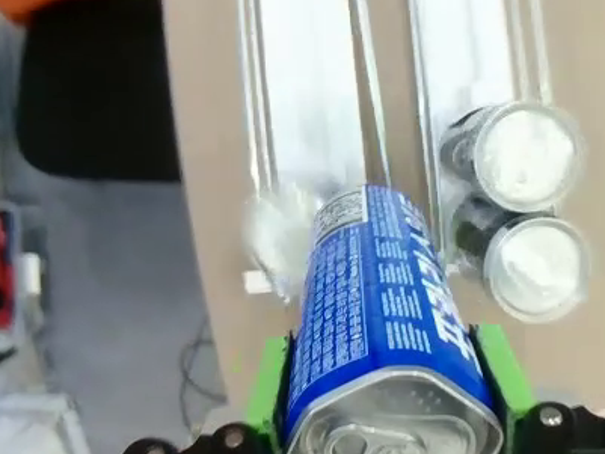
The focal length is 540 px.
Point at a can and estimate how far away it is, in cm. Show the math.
Position in the image: (518, 150)
Opposite edges: (484, 193), (545, 108)
Size in pixels = √((545 - 484)² + (193 - 108)²) = 105 px
Physical size ≈ 5.2 cm
Distance from the camera = focal length · physical size / size in pixels = 540 · 5.2 / 105 = 26.7 cm
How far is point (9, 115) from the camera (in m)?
1.309
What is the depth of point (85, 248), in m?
1.351
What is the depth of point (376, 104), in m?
0.398
